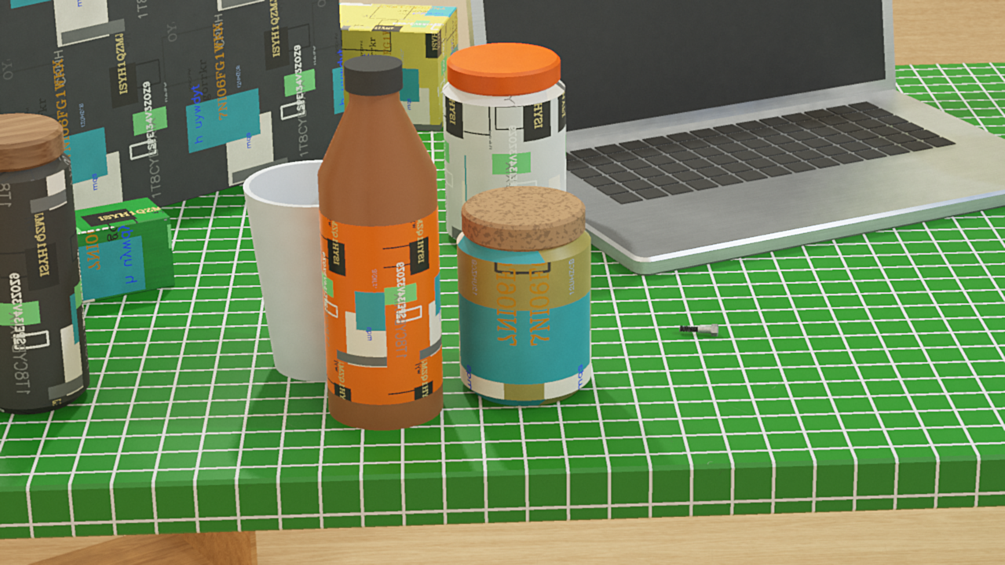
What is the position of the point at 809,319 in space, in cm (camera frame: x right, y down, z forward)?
(18.0, 2.2, 138.0)

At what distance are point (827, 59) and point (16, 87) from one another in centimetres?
60.1

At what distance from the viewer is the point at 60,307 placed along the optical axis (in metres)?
1.256

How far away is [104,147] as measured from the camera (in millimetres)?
1536

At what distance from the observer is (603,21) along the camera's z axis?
64.90 inches

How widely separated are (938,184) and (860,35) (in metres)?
0.216

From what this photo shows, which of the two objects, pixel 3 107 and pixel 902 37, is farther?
pixel 902 37

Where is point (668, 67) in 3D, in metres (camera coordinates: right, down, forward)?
(0.118, -0.153, 1.677)

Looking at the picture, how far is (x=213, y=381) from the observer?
4.301 ft

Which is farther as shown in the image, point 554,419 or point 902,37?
point 902,37

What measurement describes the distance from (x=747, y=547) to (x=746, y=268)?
151.4cm

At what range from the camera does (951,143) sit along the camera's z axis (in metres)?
1.637

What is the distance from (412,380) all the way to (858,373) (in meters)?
0.253

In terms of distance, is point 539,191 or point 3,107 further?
point 3,107

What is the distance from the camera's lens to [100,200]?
1545 millimetres

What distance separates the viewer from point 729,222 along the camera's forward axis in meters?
1.500

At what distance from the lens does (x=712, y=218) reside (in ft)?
4.946
